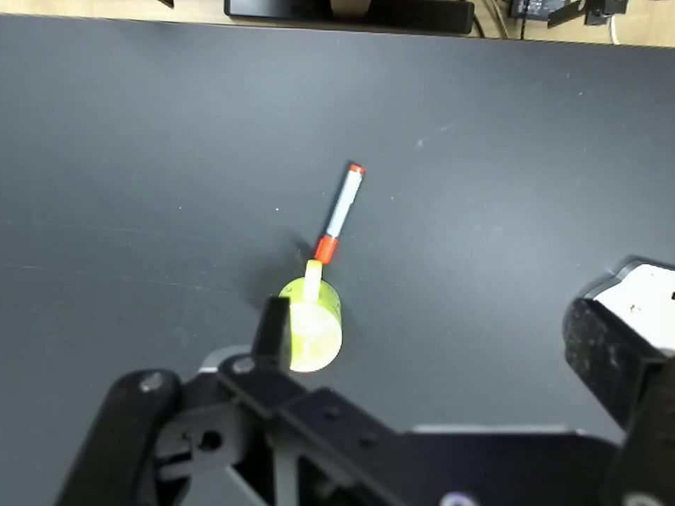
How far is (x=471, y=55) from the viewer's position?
59.4 centimetres

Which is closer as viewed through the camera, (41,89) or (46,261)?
(41,89)

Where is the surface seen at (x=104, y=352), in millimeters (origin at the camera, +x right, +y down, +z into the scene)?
(-318, 136, 704)

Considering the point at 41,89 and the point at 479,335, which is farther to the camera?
the point at 479,335

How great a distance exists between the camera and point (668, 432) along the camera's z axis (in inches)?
3.43

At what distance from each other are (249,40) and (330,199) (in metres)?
0.20

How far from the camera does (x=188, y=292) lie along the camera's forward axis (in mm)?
678

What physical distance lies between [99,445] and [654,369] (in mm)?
121

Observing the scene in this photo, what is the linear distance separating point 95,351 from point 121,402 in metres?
0.68

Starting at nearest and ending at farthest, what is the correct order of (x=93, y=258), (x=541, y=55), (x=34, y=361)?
(x=541, y=55), (x=93, y=258), (x=34, y=361)

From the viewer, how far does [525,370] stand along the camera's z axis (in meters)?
0.71

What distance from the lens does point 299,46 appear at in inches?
23.31

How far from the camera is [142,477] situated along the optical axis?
0.08 meters

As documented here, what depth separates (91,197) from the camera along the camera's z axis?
64.2 cm

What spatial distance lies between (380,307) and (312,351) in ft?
0.41

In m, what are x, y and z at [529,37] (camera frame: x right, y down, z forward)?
(0.543, -0.612, 1.468)

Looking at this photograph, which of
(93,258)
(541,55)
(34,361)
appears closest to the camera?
(541,55)

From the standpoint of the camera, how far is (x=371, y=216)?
0.65 m

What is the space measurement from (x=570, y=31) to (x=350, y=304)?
1.22m

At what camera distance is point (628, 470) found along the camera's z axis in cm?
7.5

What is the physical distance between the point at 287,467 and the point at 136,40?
610 mm

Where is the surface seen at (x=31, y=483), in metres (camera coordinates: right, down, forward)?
(-0.456, 0.345, 0.768)

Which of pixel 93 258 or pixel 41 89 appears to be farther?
pixel 93 258
